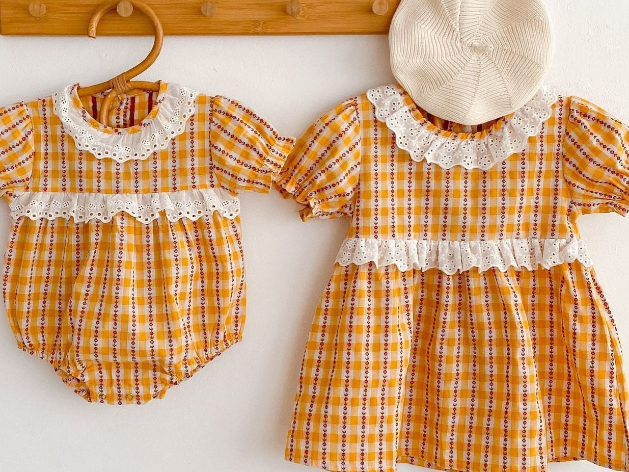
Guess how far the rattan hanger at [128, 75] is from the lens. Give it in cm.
~155.4 cm
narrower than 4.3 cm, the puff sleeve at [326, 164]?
no
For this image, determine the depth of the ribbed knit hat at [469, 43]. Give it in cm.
~155.1 cm
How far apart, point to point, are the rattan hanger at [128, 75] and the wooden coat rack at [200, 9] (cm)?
~12.5 cm
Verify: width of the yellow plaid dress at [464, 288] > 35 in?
no
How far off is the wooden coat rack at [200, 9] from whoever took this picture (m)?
~1.578 m
